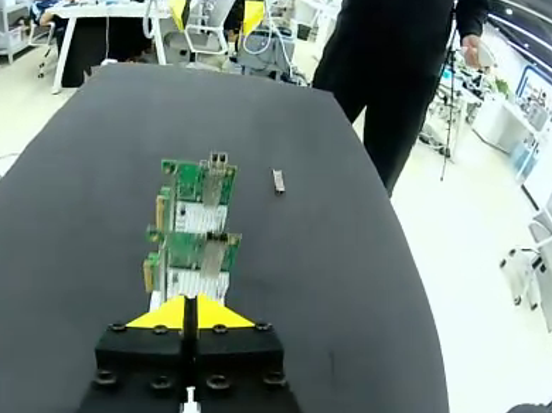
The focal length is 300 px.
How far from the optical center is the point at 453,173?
8.363 feet

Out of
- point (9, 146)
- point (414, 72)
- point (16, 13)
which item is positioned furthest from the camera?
point (16, 13)

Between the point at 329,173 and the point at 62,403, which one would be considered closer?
the point at 62,403

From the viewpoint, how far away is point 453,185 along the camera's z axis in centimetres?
237.5

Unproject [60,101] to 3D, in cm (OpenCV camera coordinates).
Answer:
(-168.6, -85.7, 183.0)

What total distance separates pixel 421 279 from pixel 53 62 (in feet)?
11.452

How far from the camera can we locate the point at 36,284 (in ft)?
0.826

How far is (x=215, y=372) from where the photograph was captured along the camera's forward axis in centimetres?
7.0

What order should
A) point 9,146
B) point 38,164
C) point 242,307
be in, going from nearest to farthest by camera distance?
point 242,307 → point 38,164 → point 9,146

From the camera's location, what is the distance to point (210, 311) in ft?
0.316

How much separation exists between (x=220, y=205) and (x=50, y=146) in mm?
381

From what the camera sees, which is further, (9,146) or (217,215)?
(9,146)

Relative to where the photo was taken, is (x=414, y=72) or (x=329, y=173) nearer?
(x=329, y=173)

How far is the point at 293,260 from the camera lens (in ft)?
1.260

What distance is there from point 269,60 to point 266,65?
0.062 metres

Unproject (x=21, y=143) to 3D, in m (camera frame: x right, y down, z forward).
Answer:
(-1.636, -0.410, 1.408)

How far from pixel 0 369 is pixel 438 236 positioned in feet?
7.012

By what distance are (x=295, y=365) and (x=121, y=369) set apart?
0.862 ft

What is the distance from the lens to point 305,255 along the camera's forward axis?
395 millimetres

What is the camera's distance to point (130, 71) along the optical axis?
0.674m

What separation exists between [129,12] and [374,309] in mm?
2279

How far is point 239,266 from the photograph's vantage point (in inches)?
14.06

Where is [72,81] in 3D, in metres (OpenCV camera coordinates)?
(-1.699, -1.099, 1.979)
